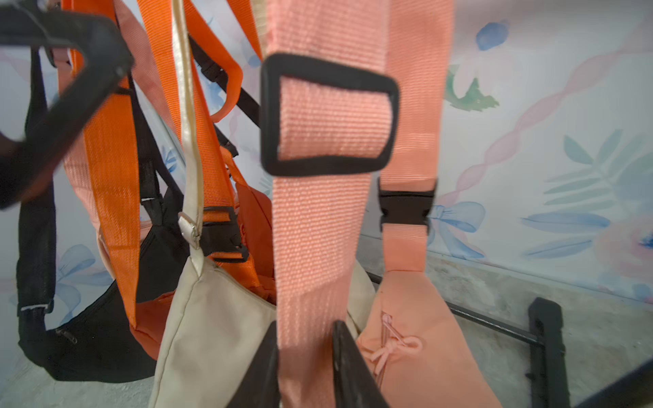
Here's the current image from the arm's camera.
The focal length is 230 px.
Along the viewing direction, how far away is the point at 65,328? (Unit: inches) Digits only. 12.2
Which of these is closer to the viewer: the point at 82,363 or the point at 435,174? point at 435,174
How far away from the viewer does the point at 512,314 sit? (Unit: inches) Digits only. 13.6
